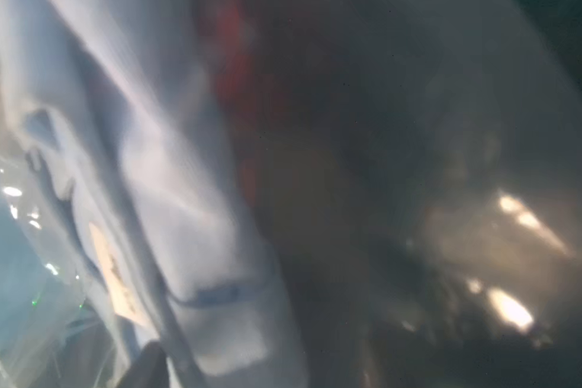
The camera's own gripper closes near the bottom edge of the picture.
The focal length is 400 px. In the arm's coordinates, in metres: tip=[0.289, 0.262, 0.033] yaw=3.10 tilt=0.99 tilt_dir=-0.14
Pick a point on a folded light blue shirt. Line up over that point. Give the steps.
Folded light blue shirt: pixel (117, 117)
Where the gripper would land: (254, 380)
Gap right in the image ≈ -0.021 m
Gap up in the image ≈ 0.058 m
Image right, in the arm's axes = (cos(yaw), sin(yaw)) = (cos(3.10), sin(3.10)) = (-0.999, 0.042)
Image up, in the arm's axes = (-sin(yaw), cos(yaw)) = (-0.042, -0.999)
Move = gap right × image right + gap up × image up = -0.021 × (-0.999, 0.042) + 0.058 × (-0.042, -0.999) = (0.019, -0.059) m
New position = tip + move = (0.289, 0.262) + (0.019, -0.059) = (0.308, 0.203) m
Distance to move = √(0.019² + (-0.059)²) = 0.062 m
Already lined up (within 0.02 m)? 0.062 ≥ 0.02, so no
